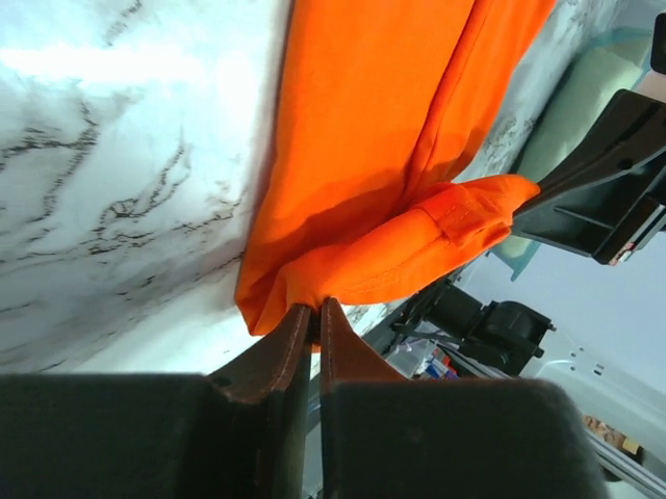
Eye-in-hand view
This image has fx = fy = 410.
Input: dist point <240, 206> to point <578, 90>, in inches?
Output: 18.4 in
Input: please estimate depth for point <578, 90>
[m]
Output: 0.452 m
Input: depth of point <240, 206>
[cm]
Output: 14.0 cm
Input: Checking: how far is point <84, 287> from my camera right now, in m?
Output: 0.107 m
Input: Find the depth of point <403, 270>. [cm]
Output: 17.9 cm
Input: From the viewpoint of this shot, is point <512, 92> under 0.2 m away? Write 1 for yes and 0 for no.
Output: 0
